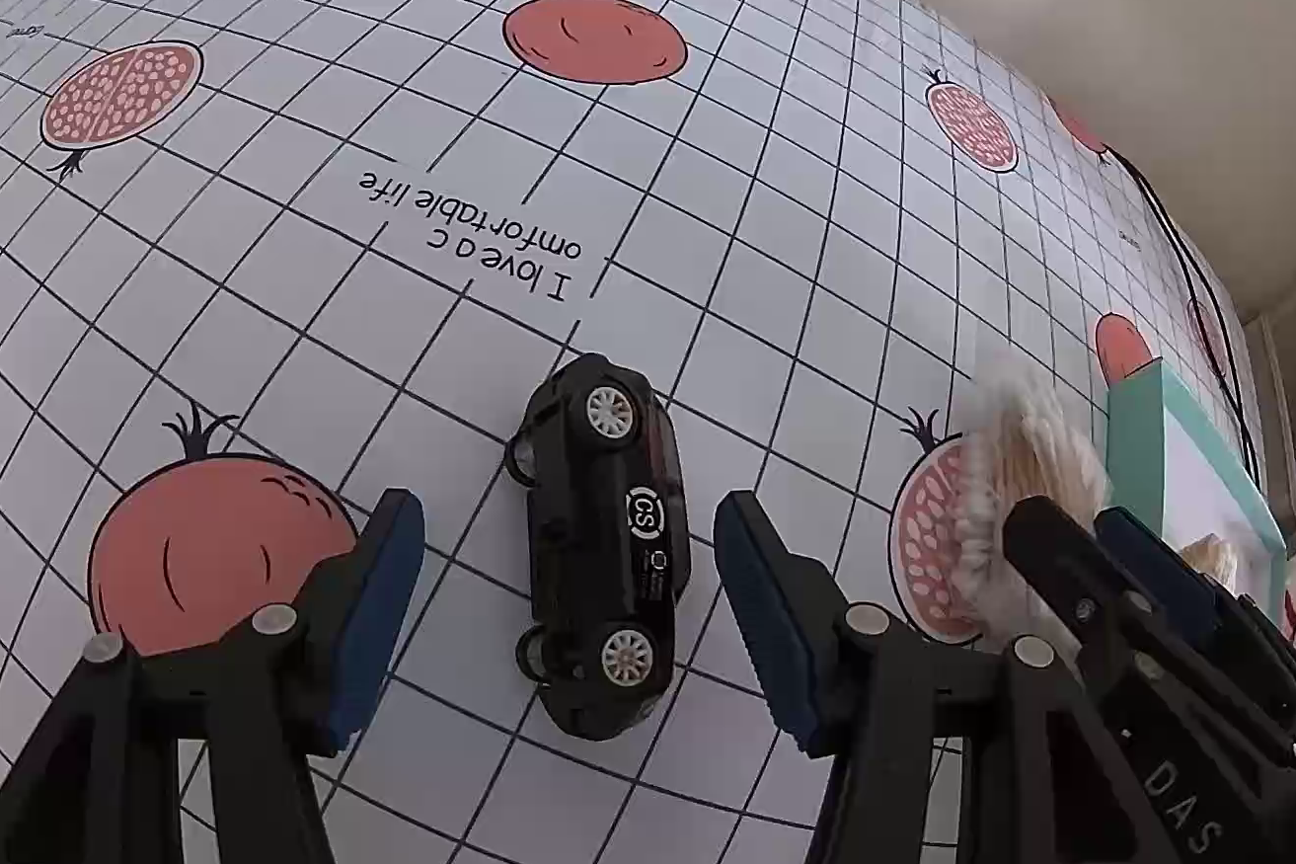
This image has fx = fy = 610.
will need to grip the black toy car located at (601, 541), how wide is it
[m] ~0.030m.
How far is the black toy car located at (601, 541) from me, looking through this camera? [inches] ~4.0in.
